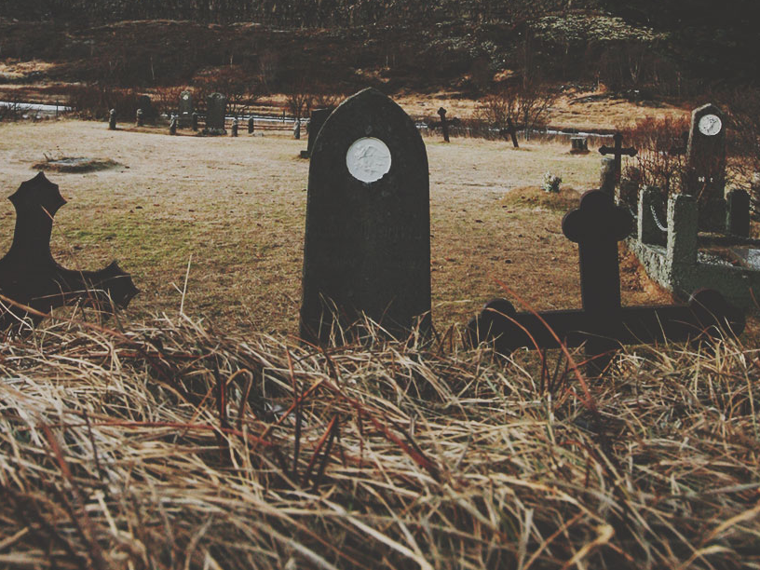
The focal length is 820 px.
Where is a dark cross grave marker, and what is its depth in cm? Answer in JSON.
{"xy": [603, 300], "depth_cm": 243.4}
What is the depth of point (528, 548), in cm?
139.1
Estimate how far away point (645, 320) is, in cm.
238.2
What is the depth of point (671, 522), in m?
1.405
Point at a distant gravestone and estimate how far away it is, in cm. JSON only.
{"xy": [365, 222], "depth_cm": 258.0}
